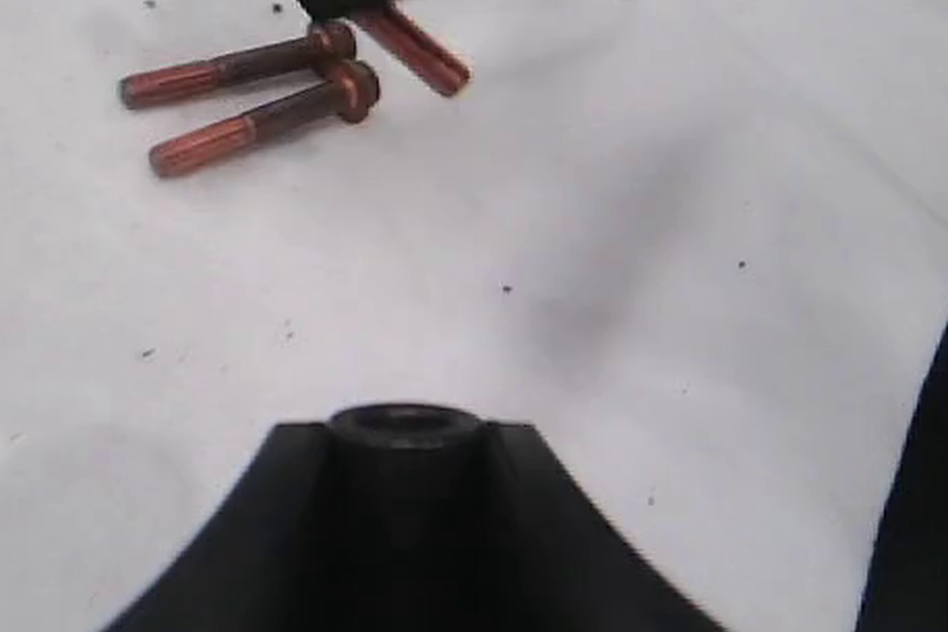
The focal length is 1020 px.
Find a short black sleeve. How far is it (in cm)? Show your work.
Location: (402, 587)
Endpoints: (334, 577), (477, 578)
Span in pixels = sqrt((477 - 334)^2 + (578 - 577)^2) = 143 px
True span ≈ 1.5 cm
Depth = focal length * true span / span in pixels = 1020 * 1.5 / 143 = 10.7 cm
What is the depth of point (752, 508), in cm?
26.6
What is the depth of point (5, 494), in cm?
20.5
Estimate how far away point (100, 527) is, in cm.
20.8
